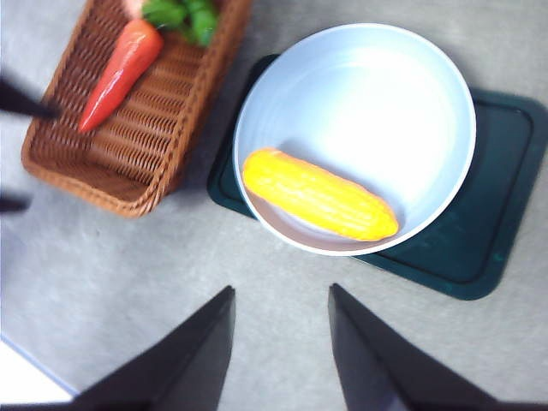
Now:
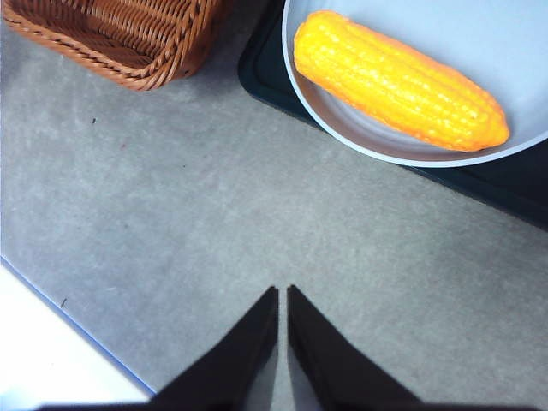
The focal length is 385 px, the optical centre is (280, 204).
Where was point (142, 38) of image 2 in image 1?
[132, 168]
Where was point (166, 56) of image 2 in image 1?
[151, 191]
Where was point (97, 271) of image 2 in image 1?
[107, 358]
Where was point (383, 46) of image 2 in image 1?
[303, 173]
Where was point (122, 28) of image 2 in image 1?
[116, 160]
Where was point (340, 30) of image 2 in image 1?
[272, 164]
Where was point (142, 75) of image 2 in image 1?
[134, 206]
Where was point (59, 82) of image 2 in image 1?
[67, 204]
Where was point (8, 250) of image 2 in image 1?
[33, 348]
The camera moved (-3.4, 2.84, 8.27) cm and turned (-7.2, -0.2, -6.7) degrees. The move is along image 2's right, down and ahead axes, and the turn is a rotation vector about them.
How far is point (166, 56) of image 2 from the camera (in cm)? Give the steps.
Match in image 1: (151, 191)
Lens distortion: small
Without the rotation = (151, 191) rotated by (7.2, 0.2, 6.7) degrees = (156, 127)
Parallax in y = 127 - 56 = 71 px
Pixels from centre = 127 - 204 = -77 px
Depth = (focal length * move down - pixels from centre * move ahead) / parallax = (385 * 2.84 - (-77) * 8.27) / 71 = (1093.4 - (-636.79)) / 71 = 1730.19 / 71 = 24.4 cm
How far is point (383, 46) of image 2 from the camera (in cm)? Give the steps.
Match in image 1: (303, 173)
Lens distortion: small
Without the rotation = (303, 173) rotated by (7.2, 0.2, 6.7) degrees = (311, 127)
Parallax in y = 127 - 46 = 81 px
Pixels from centre = 127 - 204 = -77 px
Depth = (focal length * move down - pixels from centre * move ahead) / parallax = (385 * 2.84 - (-77) * 8.27) / 81 = (1093.4 - (-636.79)) / 81 = 1730.19 / 81 = 21.4 cm
